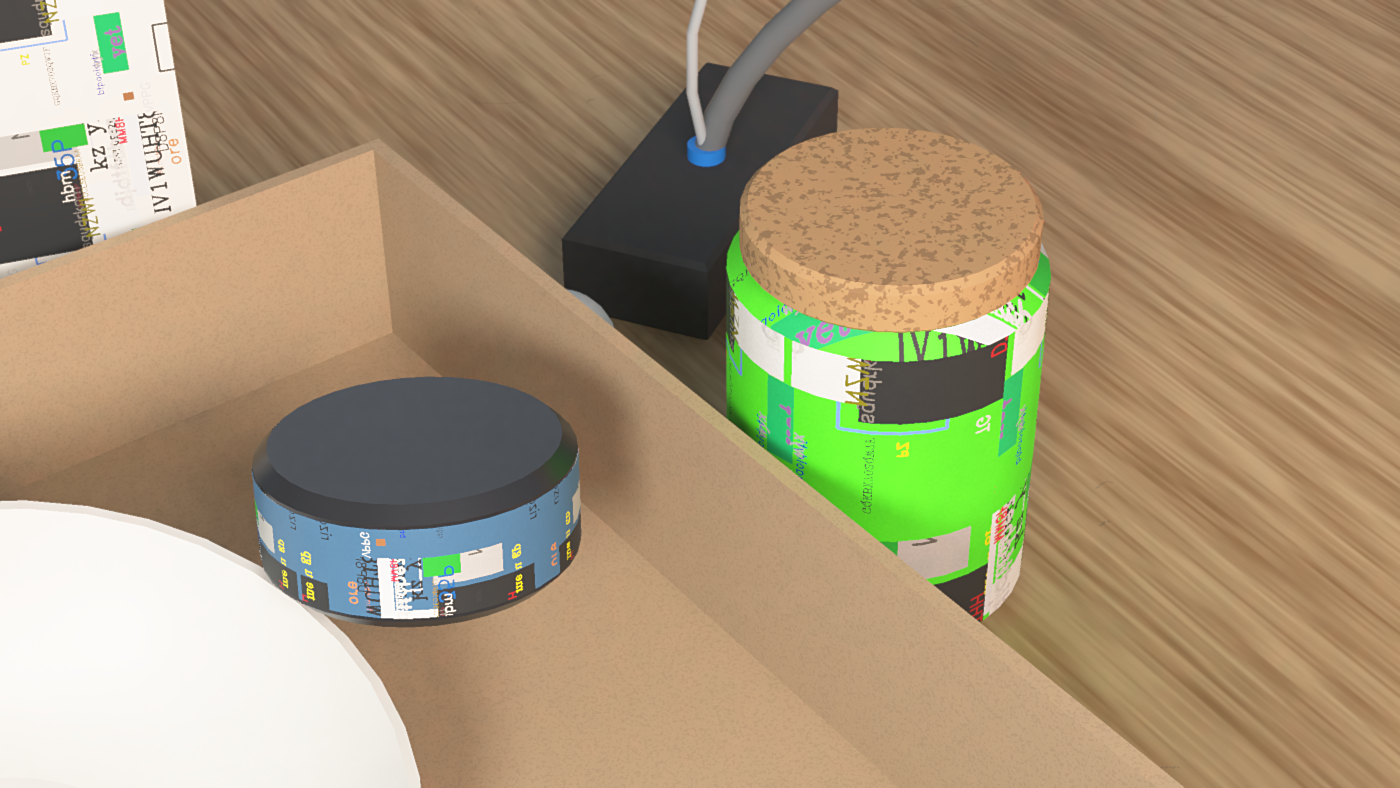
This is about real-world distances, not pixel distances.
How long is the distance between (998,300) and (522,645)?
173 mm

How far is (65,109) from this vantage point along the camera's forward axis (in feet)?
2.304

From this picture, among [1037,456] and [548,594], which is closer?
[548,594]

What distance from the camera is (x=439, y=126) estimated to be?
2.997 ft

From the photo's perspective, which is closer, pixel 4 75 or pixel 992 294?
pixel 992 294

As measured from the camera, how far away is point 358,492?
59.3 cm

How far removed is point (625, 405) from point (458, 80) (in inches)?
11.72

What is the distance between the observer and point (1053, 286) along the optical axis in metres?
0.826

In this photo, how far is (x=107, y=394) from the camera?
0.741 metres

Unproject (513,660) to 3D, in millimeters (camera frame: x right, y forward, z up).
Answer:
(-53, 676, -76)

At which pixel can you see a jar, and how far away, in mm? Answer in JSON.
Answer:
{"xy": [897, 343], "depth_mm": 613}

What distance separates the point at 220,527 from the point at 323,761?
133mm

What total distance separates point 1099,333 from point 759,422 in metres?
0.199

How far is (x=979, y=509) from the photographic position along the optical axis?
0.654 meters

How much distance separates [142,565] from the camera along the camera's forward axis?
2.059ft

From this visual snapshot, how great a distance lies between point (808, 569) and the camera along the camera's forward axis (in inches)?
24.87

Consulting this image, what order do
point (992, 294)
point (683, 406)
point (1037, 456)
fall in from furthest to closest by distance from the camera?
point (1037, 456) → point (683, 406) → point (992, 294)

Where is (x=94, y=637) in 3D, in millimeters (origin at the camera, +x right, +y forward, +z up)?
(-160, 628, -64)
